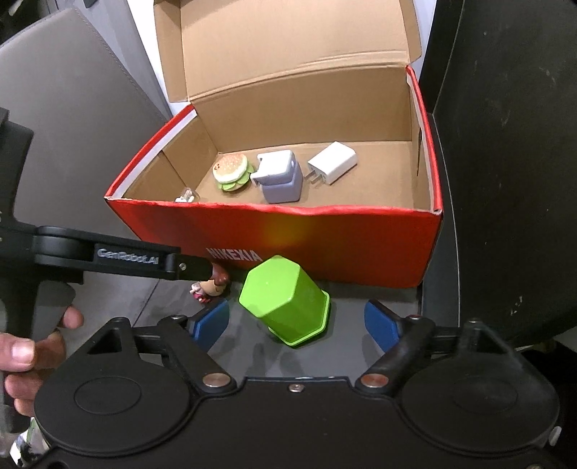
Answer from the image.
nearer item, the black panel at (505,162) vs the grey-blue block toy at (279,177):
black panel
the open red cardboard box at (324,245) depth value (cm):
17
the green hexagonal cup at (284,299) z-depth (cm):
16
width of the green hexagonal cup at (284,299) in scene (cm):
4
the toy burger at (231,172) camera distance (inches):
12
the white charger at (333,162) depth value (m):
0.28
